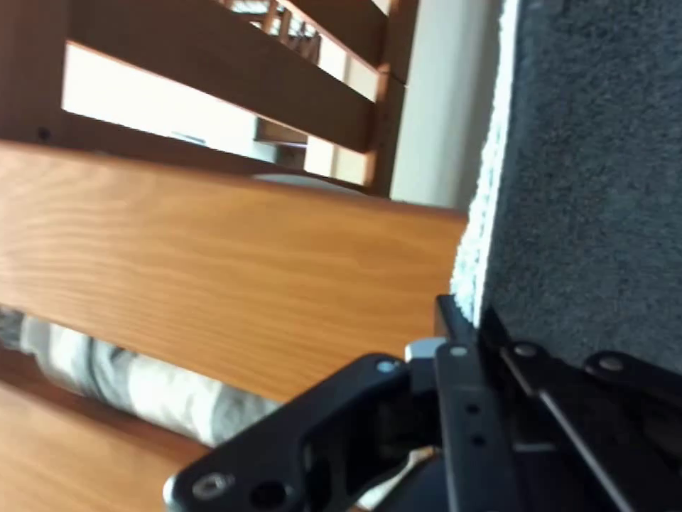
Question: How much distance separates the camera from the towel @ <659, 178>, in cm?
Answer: Around 16.2 cm.

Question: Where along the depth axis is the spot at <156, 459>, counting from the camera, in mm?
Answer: 381 mm or so.

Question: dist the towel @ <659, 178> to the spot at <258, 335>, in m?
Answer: I get 0.241 m.

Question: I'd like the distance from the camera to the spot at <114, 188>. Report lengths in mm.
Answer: Maybe 381 mm.

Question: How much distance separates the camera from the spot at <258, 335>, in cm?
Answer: The camera is 33.1 cm from the spot at <258, 335>.

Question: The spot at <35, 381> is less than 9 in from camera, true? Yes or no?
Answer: No.

